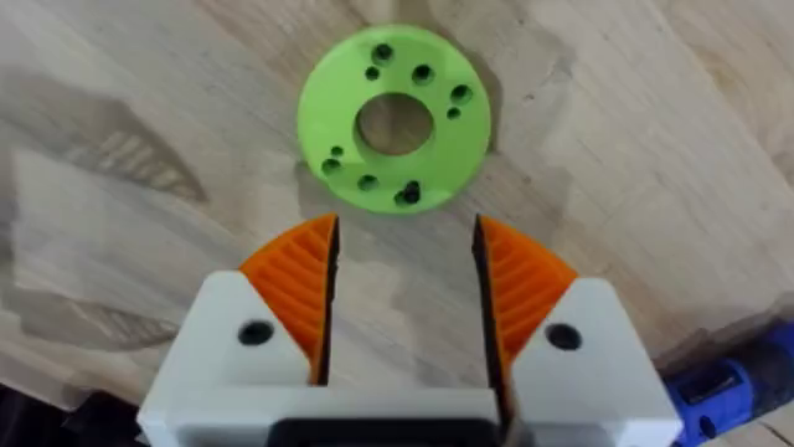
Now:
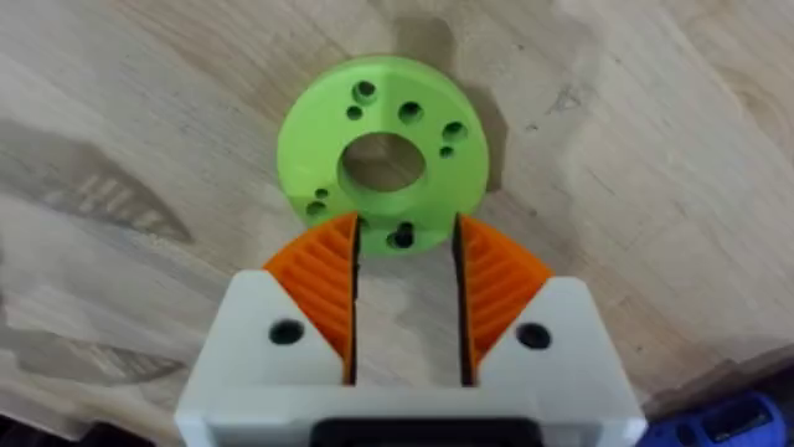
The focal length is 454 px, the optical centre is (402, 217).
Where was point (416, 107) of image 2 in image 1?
[428, 70]
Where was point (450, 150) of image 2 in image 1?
[457, 112]
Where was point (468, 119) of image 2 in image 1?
[474, 83]
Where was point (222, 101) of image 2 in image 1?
[247, 63]
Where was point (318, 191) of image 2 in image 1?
[333, 149]
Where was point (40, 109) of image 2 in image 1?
[73, 66]
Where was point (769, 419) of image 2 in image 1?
[739, 383]
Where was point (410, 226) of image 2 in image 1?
[417, 184]
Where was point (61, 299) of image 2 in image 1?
[73, 259]
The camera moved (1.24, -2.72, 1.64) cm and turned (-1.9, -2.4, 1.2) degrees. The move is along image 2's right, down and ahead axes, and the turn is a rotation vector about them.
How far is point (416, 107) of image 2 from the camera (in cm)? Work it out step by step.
In image 1: (428, 70)
Lens distortion: small
Corrected for the turn = (428, 70) rotated by (1.9, 2.4, -1.2) degrees = (444, 52)
Shift in y = 52 - 107 = -55 px
Pixels from centre = 52 - 217 = -165 px
Depth = (focal length · move down - pixels from centre · move ahead) / shift = (454 · (-2.72) - (-165) · 1.64) / (-55) = (-1234.88 - (-270.6)) / (-55) = -964.28 / (-55) = 17.5 cm
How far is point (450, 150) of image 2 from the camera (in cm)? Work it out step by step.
In image 1: (457, 112)
Lens distortion: small
Corrected for the turn = (457, 112) rotated by (1.9, 2.4, -1.2) degrees = (475, 94)
Shift in y = 94 - 150 = -56 px
Pixels from centre = 94 - 217 = -123 px
Depth = (focal length · move down - pixels from centre · move ahead) / shift = (454 · (-2.72) - (-123) · 1.64) / (-56) = (-1234.88 - (-201.72)) / (-56) = -1033.16 / (-56) = 18.4 cm
